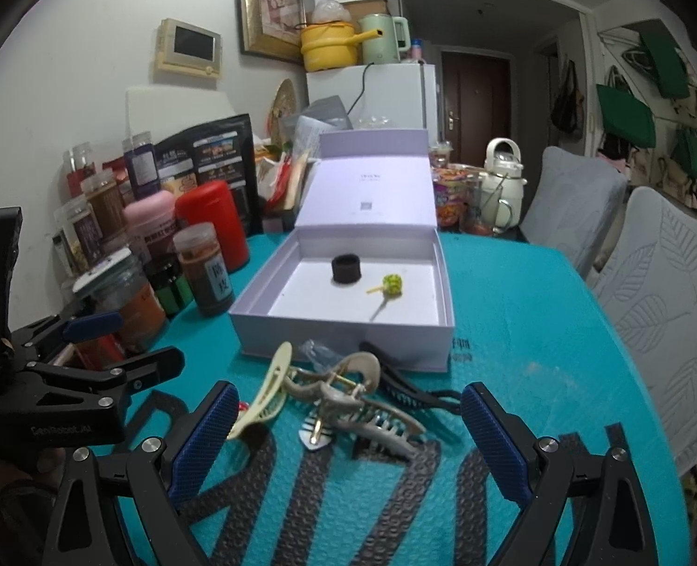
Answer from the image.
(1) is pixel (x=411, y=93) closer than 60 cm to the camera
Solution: No
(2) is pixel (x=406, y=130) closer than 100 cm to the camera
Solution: Yes
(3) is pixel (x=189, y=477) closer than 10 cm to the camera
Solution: Yes
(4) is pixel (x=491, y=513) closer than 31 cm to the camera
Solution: Yes
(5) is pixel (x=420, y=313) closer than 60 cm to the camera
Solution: Yes
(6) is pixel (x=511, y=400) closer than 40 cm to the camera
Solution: Yes
